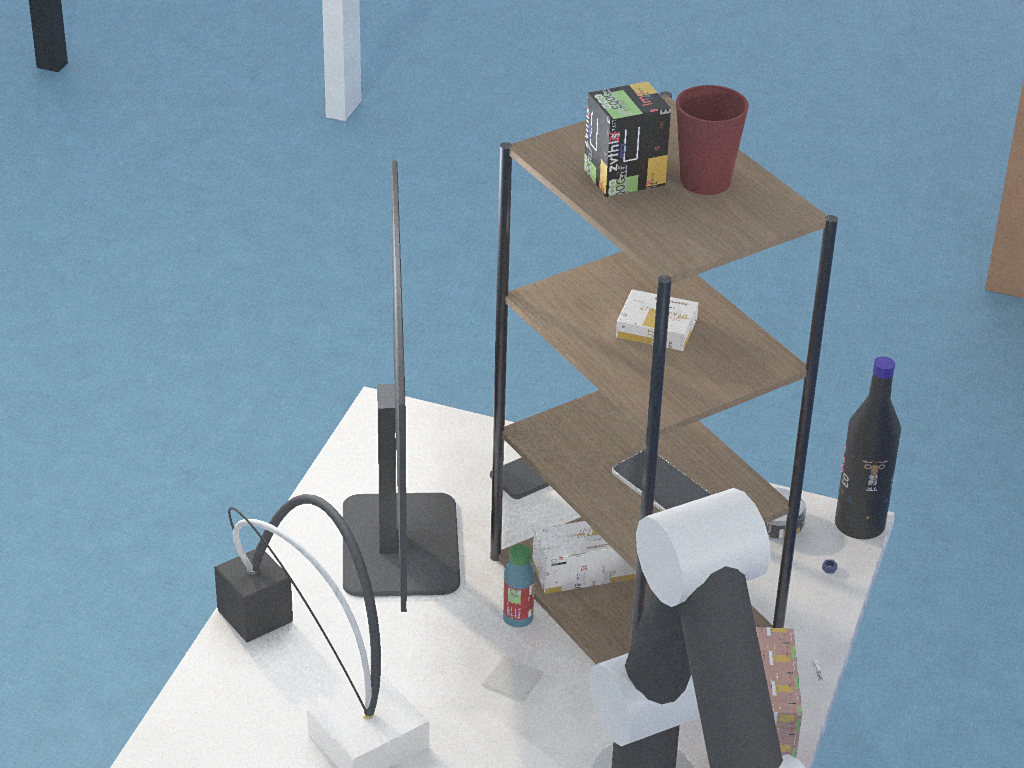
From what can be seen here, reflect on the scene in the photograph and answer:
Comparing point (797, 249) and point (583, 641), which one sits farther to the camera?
point (797, 249)

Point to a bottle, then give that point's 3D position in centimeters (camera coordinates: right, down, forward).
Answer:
[869,459], at (51.7, 10.9, 330.9)

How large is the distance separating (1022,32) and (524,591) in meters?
3.896

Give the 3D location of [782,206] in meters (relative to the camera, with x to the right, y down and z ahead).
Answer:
(0.334, -0.219, 2.823)

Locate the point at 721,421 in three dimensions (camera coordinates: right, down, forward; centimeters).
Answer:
(46.8, 8.4, 511.3)

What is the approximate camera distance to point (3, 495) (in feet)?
15.930

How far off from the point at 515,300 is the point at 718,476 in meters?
0.375

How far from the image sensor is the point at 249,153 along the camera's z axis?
19.542ft

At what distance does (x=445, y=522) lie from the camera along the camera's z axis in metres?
3.395

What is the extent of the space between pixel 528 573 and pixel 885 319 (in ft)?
8.037

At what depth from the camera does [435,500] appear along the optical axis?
3435 millimetres

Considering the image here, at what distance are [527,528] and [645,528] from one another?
798mm

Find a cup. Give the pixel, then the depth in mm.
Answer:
(709,136), 2776 mm

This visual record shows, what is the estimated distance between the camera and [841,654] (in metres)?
3.208

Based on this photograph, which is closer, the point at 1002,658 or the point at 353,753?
the point at 353,753

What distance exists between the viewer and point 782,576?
10.357 feet

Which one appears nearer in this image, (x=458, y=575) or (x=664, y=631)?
(x=664, y=631)

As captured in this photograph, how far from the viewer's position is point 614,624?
3.230 m

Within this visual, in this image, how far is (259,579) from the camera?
3.175 metres
